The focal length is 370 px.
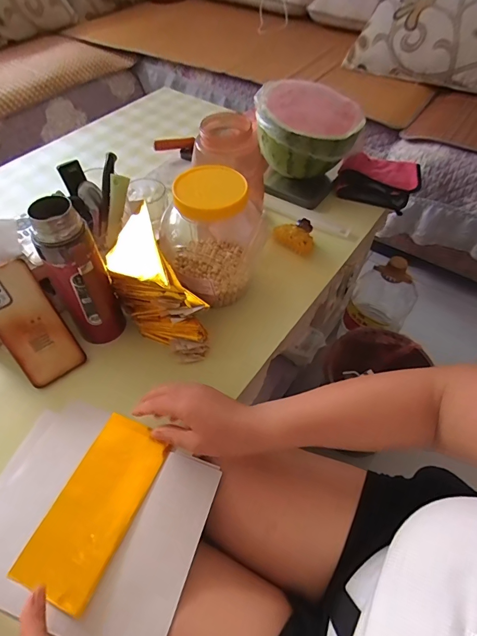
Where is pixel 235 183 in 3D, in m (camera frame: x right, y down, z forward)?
(-0.004, -0.172, 0.479)

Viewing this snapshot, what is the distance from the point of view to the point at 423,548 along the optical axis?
293mm

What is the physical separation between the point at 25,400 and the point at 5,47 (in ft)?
5.286

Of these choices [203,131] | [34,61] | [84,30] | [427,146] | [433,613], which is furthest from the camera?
[84,30]

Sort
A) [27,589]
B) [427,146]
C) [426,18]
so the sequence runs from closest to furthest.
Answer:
1. [27,589]
2. [427,146]
3. [426,18]

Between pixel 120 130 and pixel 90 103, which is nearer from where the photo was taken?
pixel 120 130

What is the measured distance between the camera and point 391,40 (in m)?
1.205

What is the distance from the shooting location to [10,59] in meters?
1.385

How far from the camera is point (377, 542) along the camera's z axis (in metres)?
0.418

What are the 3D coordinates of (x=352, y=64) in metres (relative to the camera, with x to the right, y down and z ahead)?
(0.406, -0.903, 1.336)

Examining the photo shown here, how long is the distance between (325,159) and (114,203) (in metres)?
0.386

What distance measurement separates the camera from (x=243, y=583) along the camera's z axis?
40.5cm

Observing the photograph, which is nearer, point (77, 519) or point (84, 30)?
point (77, 519)

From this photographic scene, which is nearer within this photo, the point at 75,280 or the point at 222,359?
the point at 75,280

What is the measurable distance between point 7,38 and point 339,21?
1.342 meters

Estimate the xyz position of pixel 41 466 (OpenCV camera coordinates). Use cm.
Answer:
(-23.6, 17.7, 44.8)

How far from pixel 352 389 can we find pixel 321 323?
0.622m

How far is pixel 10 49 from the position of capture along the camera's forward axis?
1.443 m

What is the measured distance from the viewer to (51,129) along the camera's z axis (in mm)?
1294

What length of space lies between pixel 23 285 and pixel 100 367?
14.9 centimetres

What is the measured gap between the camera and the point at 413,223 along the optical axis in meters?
1.163

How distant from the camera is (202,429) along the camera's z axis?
1.316ft

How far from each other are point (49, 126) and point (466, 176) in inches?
52.21
